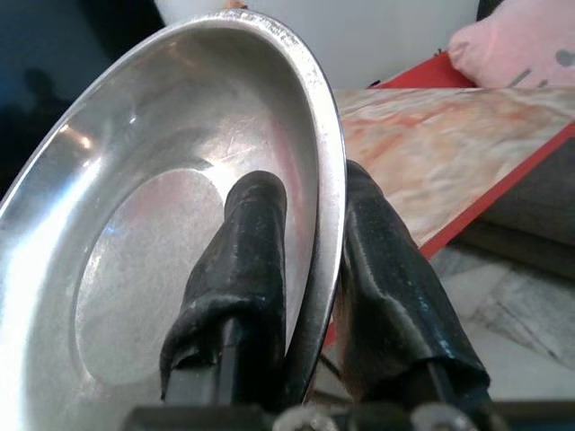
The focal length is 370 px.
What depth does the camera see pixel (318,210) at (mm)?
71 mm
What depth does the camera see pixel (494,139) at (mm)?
376 mm
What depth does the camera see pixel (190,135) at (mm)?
162 mm
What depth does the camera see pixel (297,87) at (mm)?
96 mm
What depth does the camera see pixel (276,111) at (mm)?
123 mm
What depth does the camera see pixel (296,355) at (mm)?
64 mm
